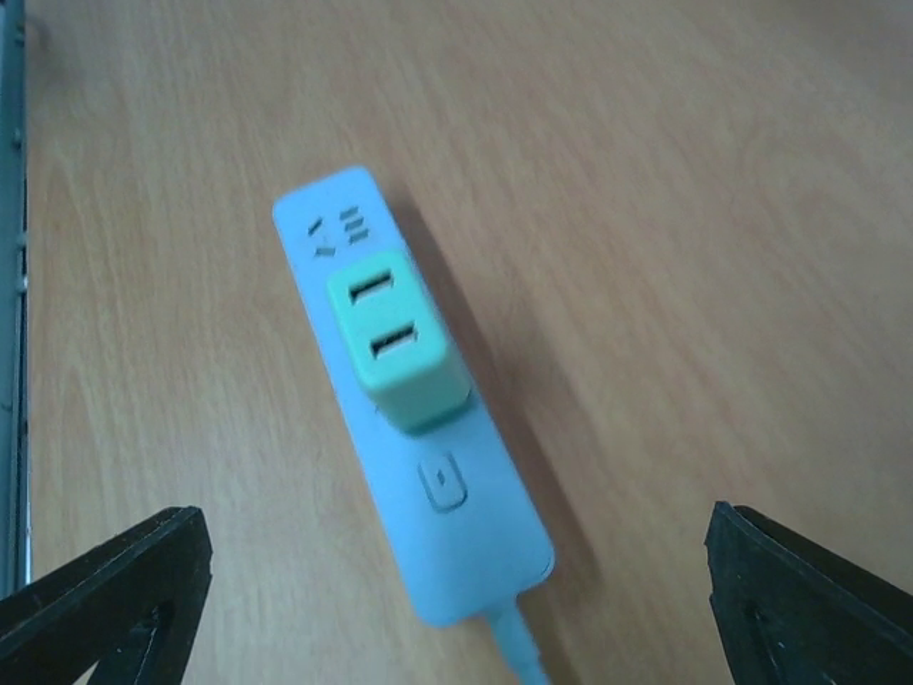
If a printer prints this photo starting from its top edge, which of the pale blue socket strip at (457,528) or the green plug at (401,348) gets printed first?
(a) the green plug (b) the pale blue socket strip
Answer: a
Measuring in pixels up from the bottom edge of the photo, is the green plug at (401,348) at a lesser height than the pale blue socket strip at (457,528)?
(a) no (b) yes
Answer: a
